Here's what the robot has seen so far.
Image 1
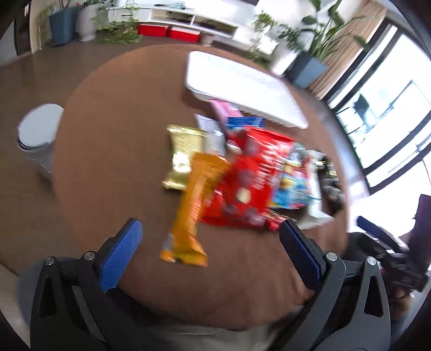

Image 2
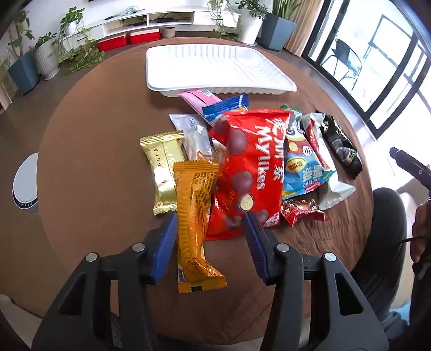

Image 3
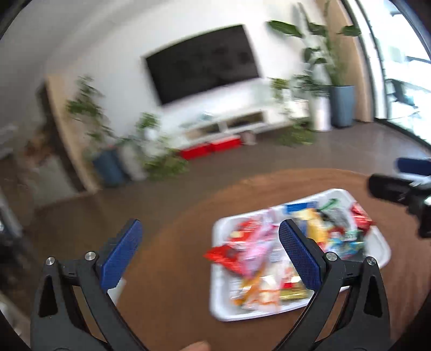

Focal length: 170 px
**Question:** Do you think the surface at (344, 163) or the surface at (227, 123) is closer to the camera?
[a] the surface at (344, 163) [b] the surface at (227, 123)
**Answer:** a

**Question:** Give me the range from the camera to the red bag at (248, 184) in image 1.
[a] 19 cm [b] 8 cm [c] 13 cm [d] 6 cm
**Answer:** a

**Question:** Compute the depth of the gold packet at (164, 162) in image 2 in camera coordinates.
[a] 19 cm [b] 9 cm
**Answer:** a

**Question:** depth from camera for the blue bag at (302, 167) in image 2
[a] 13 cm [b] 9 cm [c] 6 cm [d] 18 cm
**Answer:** d

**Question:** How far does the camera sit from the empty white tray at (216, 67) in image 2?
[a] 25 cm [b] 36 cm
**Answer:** b

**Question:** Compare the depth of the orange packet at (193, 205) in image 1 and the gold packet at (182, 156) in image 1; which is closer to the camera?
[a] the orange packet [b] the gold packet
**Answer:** a

